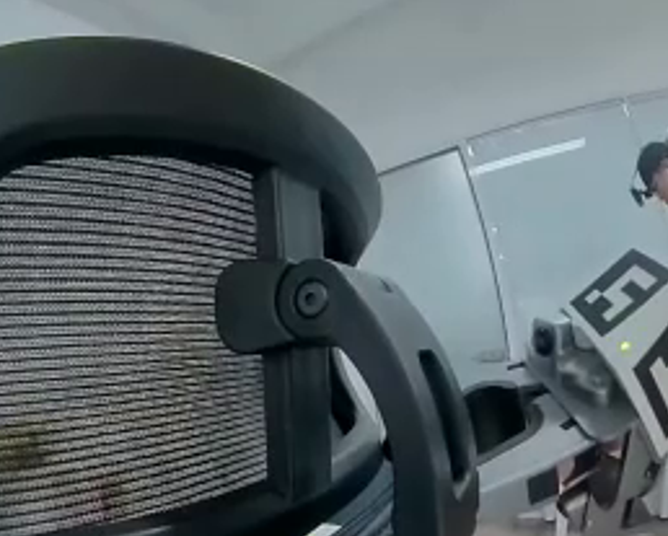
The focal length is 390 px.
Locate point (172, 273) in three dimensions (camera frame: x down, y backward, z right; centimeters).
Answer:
(0.0, -10.8, -4.5)

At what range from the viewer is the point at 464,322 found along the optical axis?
105.50 inches

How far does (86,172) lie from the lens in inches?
3.80

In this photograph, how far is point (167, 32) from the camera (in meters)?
1.988

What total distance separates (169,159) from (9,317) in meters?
0.066

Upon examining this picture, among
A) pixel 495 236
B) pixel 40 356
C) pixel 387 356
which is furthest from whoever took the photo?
pixel 495 236

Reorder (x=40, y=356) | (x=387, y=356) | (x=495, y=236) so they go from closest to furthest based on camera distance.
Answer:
(x=40, y=356)
(x=387, y=356)
(x=495, y=236)

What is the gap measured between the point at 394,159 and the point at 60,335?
9.654ft

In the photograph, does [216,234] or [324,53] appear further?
[324,53]

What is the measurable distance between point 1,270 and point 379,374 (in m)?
0.107

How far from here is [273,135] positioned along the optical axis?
0.132 m

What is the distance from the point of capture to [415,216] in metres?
2.869

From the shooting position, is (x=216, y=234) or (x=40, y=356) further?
(x=216, y=234)

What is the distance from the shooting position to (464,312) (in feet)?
8.831

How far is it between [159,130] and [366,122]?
3026 millimetres

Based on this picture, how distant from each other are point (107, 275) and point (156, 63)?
0.218ft

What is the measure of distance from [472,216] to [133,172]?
2813mm

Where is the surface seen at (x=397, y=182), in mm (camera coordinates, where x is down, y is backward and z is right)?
(-578, -2934, 436)

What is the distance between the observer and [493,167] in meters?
2.738

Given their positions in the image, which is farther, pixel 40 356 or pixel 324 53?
pixel 324 53

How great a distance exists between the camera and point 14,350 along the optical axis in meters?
0.074

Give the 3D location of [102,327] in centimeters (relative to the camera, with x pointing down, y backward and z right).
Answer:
(1.4, -9.1, -6.0)

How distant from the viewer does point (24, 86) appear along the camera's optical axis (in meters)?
0.086
